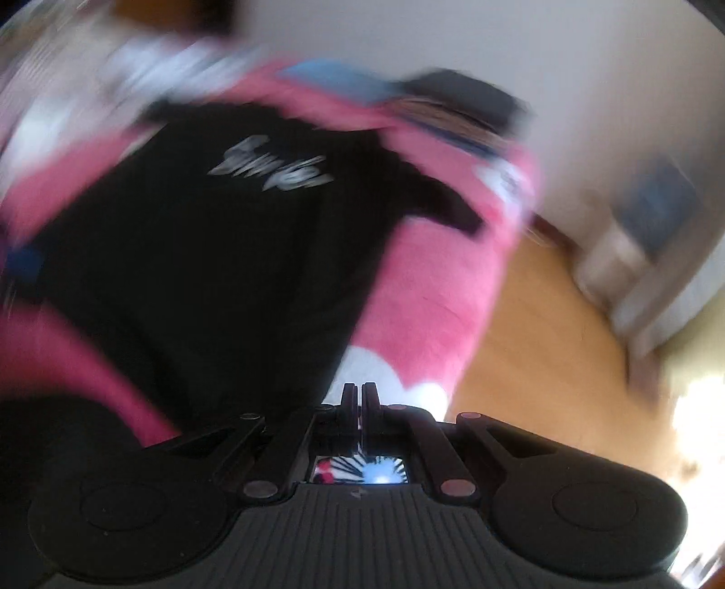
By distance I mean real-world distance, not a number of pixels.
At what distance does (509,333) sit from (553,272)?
0.50m

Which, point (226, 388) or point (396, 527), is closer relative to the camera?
point (396, 527)

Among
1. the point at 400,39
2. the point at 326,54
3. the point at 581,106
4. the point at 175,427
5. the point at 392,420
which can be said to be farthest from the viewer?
the point at 326,54

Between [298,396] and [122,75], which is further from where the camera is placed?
[122,75]

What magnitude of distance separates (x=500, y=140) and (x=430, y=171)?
215 mm

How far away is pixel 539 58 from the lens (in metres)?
0.99

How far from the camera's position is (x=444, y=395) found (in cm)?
34.6

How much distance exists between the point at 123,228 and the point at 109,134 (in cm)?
29.5

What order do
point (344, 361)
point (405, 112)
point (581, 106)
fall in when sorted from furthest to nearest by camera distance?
point (581, 106) → point (405, 112) → point (344, 361)

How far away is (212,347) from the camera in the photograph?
0.936ft

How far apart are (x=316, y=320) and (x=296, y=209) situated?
0.548 feet

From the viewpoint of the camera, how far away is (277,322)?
12.26 inches

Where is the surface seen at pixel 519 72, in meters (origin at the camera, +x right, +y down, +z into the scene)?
(0.705, -1.045, 1.087)

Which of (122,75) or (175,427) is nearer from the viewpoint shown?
(175,427)

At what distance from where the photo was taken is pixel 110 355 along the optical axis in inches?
10.19

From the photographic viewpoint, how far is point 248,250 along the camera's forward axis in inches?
14.08

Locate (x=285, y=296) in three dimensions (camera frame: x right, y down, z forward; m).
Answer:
(-0.074, -0.013, 0.330)

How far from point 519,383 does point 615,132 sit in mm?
1192

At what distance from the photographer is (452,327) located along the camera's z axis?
368 millimetres

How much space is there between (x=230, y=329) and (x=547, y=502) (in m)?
0.30

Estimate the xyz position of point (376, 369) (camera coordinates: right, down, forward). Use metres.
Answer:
(0.016, 0.056, 0.307)

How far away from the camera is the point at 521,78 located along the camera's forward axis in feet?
3.62

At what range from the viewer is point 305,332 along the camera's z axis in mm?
310
